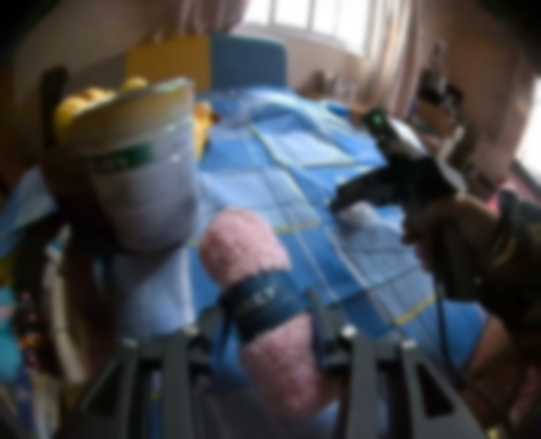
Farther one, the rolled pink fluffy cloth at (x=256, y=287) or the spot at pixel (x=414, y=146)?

the spot at pixel (x=414, y=146)

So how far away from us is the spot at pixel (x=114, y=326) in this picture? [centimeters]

roughly 13.8 centimetres

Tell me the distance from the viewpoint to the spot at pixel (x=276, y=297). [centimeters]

roughly 9.3 centimetres

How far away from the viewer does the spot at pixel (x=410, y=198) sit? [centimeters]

roughly 14.5 centimetres

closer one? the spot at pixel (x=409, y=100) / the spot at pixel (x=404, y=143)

the spot at pixel (x=404, y=143)

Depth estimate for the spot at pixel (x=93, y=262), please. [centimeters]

roughly 18.4 centimetres

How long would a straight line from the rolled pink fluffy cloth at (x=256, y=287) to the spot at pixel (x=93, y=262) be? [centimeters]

roughly 22.4 centimetres

